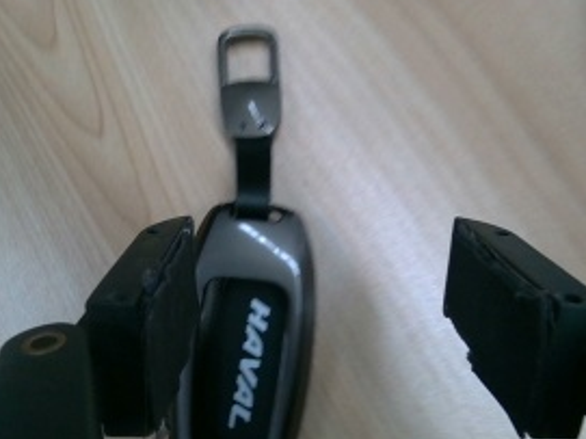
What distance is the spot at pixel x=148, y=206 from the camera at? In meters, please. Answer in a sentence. I'd say 0.158 m.
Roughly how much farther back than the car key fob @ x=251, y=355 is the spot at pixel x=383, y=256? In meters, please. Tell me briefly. Close to 0.024 m.
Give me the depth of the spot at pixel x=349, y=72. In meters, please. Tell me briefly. Approximately 0.168 m.
